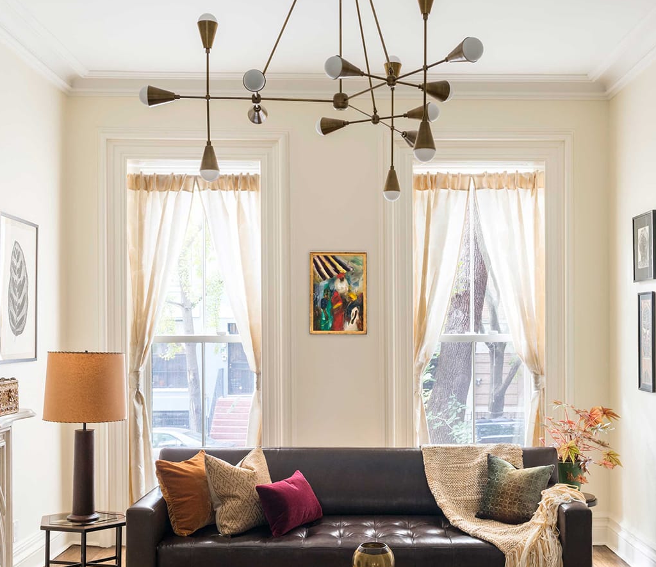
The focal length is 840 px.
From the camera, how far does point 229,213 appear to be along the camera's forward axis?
584 cm

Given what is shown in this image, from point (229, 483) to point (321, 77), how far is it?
9.04 ft

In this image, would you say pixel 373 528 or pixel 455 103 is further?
pixel 455 103

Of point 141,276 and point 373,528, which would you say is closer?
point 373,528

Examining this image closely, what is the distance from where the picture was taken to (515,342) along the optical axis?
5723 mm

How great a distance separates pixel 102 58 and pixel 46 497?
272cm

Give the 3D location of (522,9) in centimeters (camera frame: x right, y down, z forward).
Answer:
(101, -140, 446)

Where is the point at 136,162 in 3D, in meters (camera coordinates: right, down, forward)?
(-1.28, -0.80, 5.76)

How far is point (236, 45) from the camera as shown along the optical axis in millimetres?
5026

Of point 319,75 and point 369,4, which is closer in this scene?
point 369,4

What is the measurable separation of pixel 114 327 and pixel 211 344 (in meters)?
0.65

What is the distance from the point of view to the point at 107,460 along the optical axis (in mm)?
5518

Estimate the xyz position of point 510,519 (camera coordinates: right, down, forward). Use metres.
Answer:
(0.99, 1.28, 4.41)

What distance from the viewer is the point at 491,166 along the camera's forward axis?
19.2 ft

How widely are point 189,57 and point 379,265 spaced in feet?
5.72

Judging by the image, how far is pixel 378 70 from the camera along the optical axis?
5.51 metres

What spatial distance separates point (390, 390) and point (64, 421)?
213 centimetres

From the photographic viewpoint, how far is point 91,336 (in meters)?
5.58

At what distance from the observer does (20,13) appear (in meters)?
4.55

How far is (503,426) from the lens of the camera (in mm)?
5764

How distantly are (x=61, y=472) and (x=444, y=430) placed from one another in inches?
102
